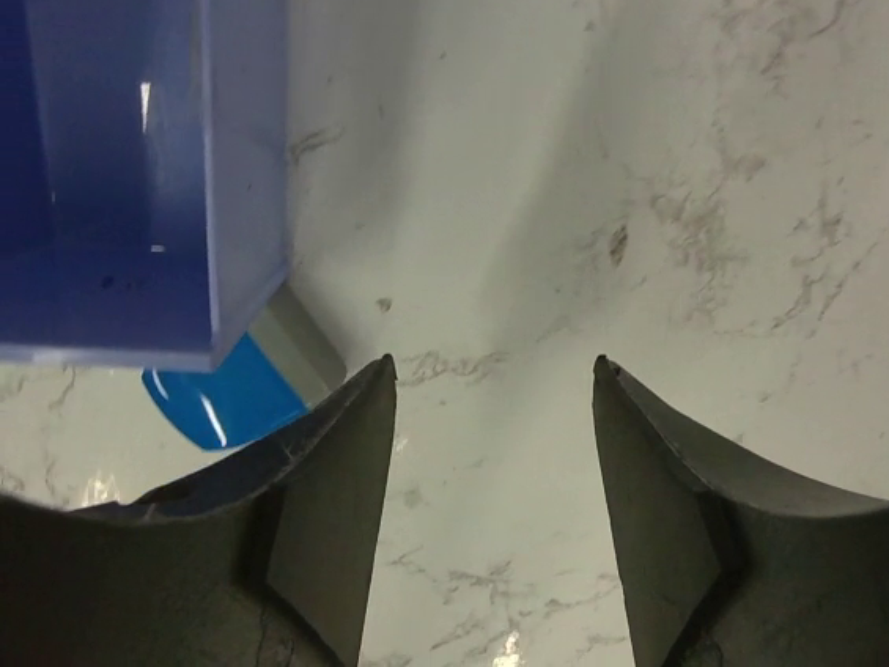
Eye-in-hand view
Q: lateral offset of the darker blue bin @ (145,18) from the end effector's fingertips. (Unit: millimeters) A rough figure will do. 100mm left
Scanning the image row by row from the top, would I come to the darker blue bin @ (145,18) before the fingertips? Yes
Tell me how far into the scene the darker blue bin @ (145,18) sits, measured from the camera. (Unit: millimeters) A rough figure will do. Approximately 175mm
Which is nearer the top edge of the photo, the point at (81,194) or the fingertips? The point at (81,194)
